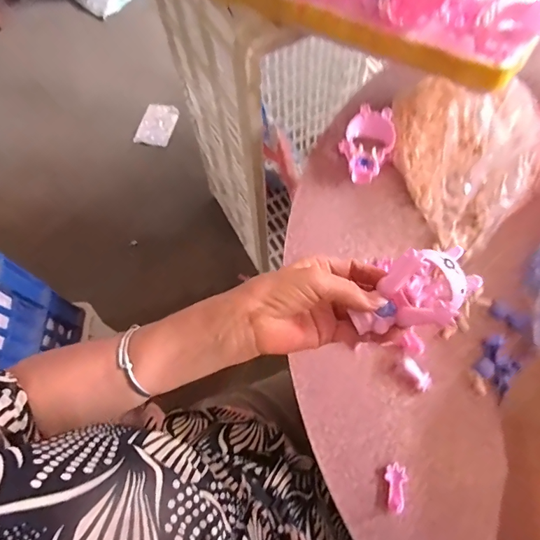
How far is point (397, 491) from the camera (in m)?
0.375
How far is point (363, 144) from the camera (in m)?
0.495
